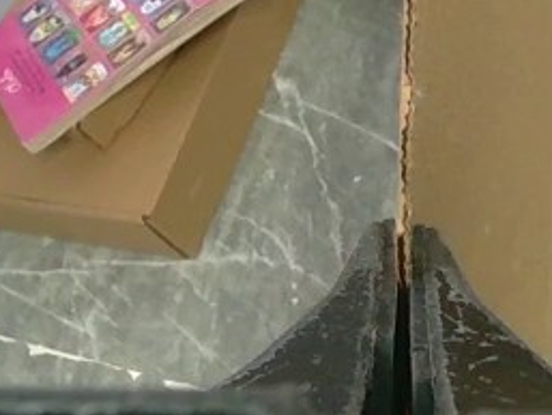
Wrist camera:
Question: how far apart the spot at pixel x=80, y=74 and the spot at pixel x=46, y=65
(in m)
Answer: About 0.032 metres

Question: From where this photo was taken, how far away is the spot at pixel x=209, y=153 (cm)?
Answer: About 60.3 centimetres

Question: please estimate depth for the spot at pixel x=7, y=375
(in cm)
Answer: About 62.7 centimetres

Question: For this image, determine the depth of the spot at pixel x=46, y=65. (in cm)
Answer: About 60.4 centimetres

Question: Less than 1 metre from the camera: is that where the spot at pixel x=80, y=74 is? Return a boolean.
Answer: True

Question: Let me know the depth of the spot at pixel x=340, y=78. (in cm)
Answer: About 63.0 centimetres

